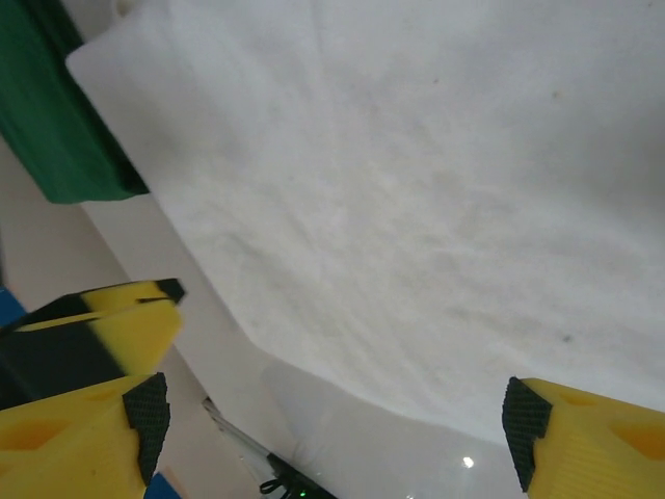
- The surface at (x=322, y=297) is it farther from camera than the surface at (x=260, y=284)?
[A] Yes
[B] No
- [B]
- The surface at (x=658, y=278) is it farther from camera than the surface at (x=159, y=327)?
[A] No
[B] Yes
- [A]
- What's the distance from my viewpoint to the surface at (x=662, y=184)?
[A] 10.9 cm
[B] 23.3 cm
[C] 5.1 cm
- [A]
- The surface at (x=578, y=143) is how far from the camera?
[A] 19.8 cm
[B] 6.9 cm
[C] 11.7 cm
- [C]
